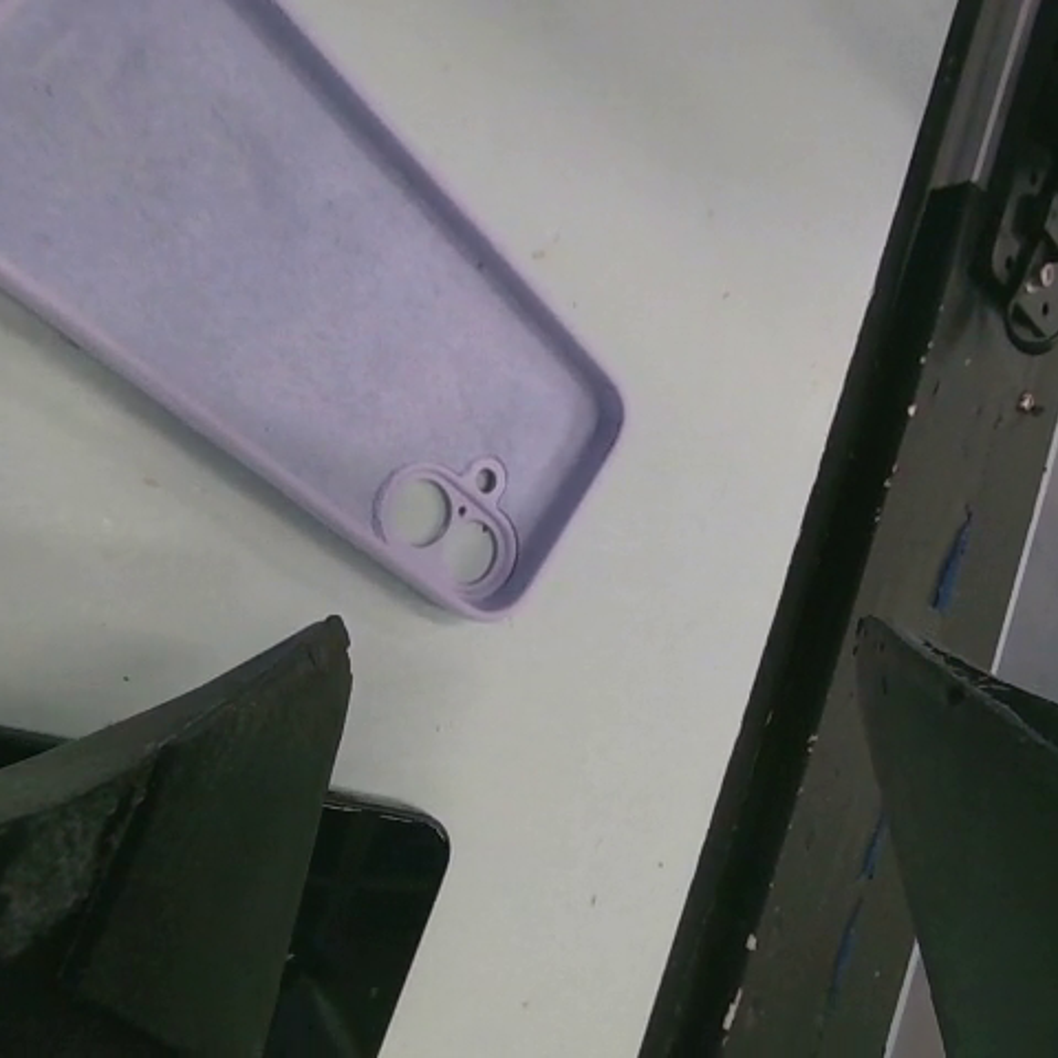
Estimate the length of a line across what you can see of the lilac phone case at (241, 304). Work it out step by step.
True size ≈ 7.6 cm
Edges: (166, 406), (378, 121)
Size in pixels = √((378 - 166)² + (406 - 121)²) = 355 px
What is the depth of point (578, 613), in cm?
24.4
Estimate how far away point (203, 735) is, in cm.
9.7
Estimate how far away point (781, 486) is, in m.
0.296
